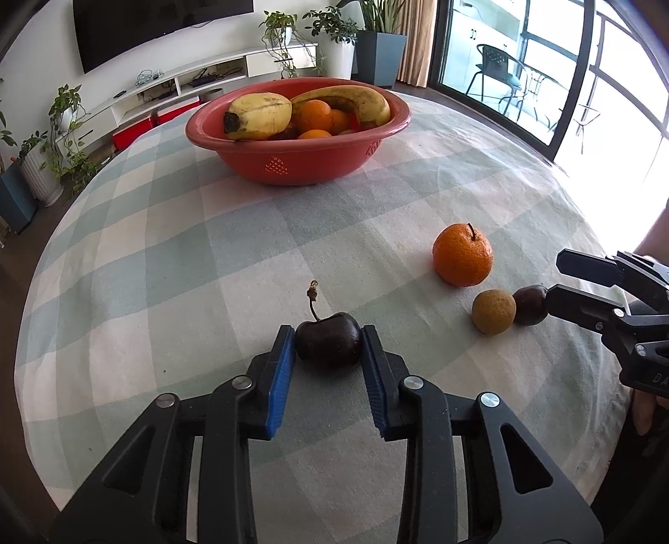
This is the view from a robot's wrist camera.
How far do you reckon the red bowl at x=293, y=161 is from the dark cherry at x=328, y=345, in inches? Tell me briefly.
It comes to 4.6 inches.
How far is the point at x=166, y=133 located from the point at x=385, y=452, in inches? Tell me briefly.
17.4 inches or so.
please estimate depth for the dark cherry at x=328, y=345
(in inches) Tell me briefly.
Maybe 4.1 inches.
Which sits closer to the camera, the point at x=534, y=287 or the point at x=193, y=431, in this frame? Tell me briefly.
The point at x=193, y=431, by the look of it.
